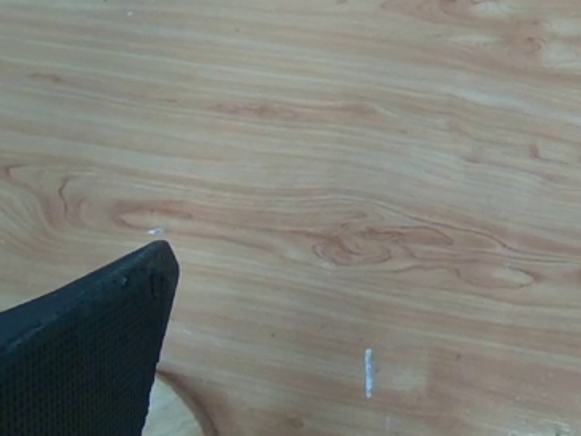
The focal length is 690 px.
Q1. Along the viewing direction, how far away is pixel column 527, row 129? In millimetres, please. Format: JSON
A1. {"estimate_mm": 408}

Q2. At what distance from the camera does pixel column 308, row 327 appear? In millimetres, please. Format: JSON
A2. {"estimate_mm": 401}

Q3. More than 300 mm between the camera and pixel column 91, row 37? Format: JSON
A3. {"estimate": true}

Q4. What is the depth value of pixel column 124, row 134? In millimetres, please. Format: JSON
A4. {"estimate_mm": 465}

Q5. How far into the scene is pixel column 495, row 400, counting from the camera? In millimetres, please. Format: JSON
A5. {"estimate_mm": 367}

